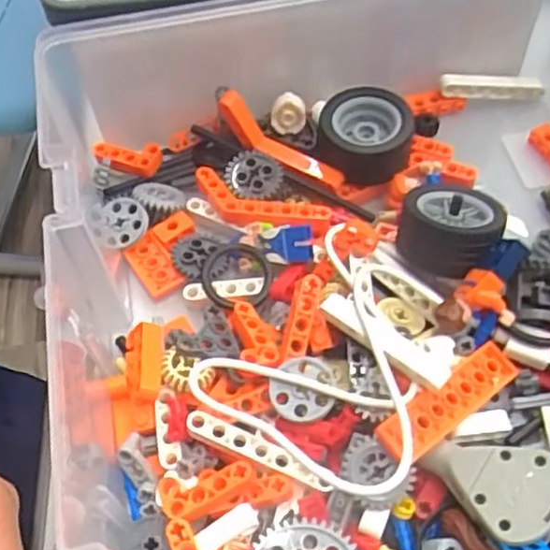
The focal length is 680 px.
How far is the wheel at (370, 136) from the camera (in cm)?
29.9
